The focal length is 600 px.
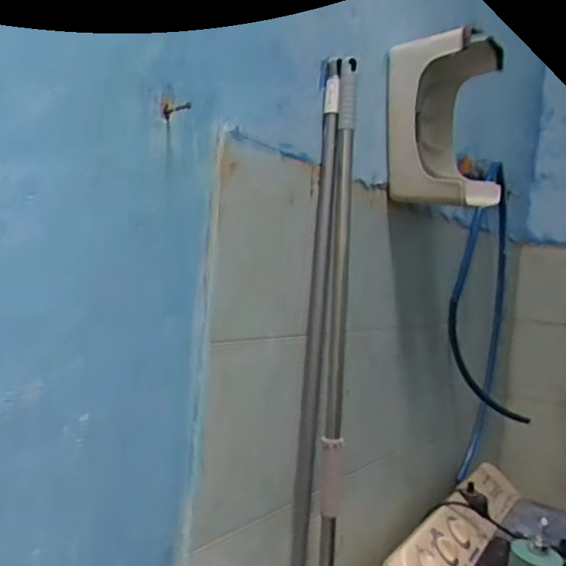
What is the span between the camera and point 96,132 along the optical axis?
564 millimetres

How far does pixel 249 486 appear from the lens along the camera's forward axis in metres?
0.758

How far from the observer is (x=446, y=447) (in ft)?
4.858

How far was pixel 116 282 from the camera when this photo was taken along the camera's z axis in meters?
0.597

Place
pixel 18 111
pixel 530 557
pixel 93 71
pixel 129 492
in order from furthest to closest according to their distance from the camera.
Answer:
pixel 530 557, pixel 129 492, pixel 93 71, pixel 18 111

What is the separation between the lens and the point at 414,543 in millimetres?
1070

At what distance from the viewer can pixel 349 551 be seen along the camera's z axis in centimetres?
103.9

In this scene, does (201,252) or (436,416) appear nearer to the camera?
(201,252)

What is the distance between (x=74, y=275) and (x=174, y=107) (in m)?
0.212

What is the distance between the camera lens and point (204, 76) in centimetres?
67.6

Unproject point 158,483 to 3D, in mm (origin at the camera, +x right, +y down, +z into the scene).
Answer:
(-138, 222, 659)

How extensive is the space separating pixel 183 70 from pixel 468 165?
959 millimetres

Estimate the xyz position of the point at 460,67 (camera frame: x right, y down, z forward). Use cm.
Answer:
(34.1, -41.3, 114.5)

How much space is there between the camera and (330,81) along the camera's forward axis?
34.28 inches

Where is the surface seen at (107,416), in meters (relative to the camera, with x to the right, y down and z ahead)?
(-0.176, 0.133, 0.595)

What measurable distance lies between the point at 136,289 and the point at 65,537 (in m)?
0.248

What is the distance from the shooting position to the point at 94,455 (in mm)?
587

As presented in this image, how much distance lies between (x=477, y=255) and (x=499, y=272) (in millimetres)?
76

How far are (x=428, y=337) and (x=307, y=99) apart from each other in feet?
2.282

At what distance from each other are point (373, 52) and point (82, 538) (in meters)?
0.839

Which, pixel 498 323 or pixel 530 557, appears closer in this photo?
pixel 530 557

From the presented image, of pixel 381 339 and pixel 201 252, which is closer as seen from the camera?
pixel 201 252

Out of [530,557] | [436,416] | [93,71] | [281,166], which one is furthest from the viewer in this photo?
[436,416]
